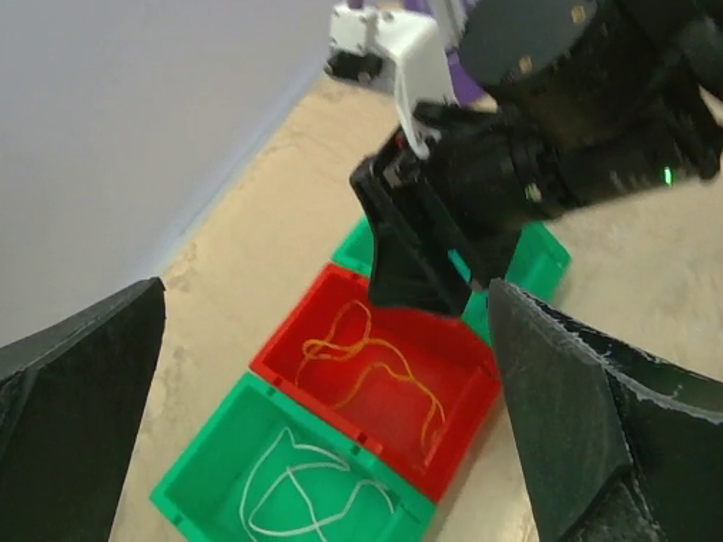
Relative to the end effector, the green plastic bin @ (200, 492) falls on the left.
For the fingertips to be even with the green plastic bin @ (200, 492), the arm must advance 1.8 inches.
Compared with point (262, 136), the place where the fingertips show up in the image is lower.
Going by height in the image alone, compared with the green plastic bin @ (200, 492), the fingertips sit higher.
